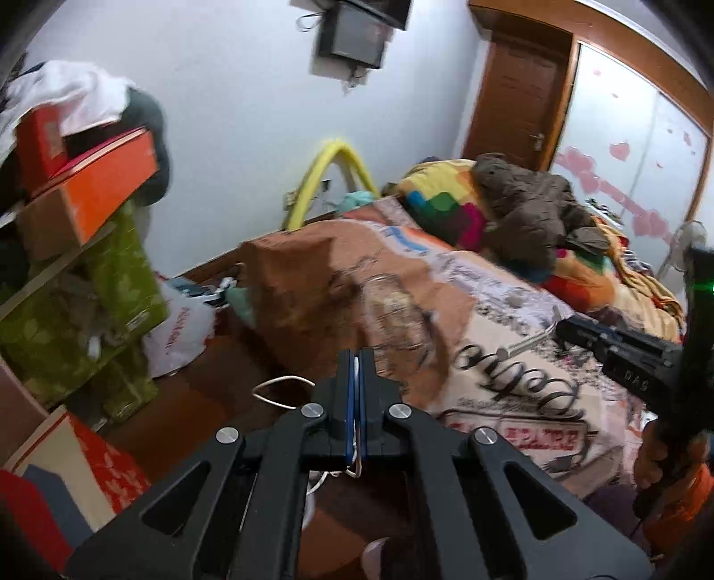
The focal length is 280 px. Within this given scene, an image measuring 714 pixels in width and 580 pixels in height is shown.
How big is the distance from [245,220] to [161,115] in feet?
2.339

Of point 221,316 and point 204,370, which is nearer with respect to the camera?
point 204,370

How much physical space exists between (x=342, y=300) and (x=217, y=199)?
2.772 ft

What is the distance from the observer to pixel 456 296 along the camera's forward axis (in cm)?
51.0

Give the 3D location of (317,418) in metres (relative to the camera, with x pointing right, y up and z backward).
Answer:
(-0.012, -0.040, -0.077)

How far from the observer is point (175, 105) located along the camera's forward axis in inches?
23.46

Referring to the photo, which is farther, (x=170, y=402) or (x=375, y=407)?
(x=170, y=402)

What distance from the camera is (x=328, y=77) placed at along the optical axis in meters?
1.004

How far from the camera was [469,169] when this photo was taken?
0.923m

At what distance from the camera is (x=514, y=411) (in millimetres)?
368

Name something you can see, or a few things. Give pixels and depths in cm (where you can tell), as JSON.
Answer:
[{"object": "brown coat", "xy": [532, 209], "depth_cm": 58.0}, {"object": "tangled white cord", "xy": [290, 377]}, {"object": "white plastic bag", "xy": [177, 333], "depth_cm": 71.5}]

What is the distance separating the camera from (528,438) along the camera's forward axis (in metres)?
0.342

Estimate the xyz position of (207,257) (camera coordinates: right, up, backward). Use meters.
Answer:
(-0.653, 0.136, -1.060)

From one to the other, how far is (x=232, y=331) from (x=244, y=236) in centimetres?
47.7

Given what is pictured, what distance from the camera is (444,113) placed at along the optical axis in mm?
2068

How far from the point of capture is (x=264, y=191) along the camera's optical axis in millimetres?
1133

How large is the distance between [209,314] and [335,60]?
1.233 metres

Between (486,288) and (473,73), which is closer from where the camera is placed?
(486,288)
